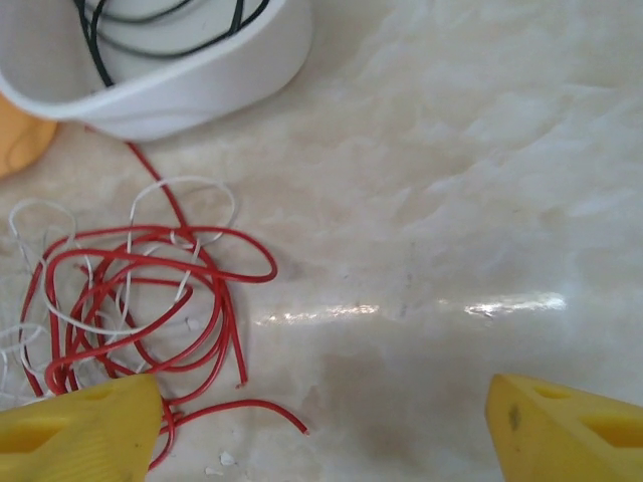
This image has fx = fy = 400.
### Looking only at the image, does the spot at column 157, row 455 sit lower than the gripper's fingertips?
yes

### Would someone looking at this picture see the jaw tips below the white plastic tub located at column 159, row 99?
yes

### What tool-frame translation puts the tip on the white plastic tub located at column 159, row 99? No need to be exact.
8 cm left, 5 cm up and 12 cm forward

